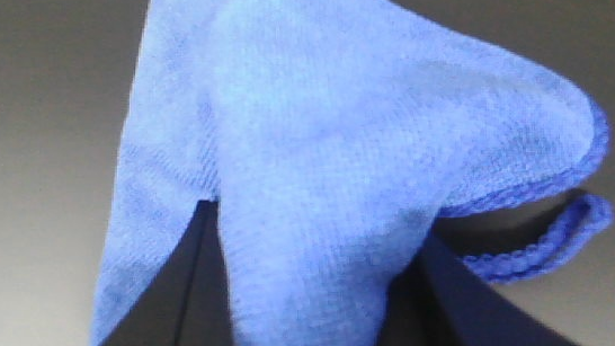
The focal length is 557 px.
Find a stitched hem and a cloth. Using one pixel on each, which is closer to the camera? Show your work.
Stitched hem: at (548, 236), depth ≈ 12.6 cm
Cloth: at (323, 180), depth ≈ 10.4 cm
Compare the depths: 10.4 < 12.6
Answer: cloth
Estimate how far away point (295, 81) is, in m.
0.124
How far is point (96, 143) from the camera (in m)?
0.133
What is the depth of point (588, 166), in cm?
12.8
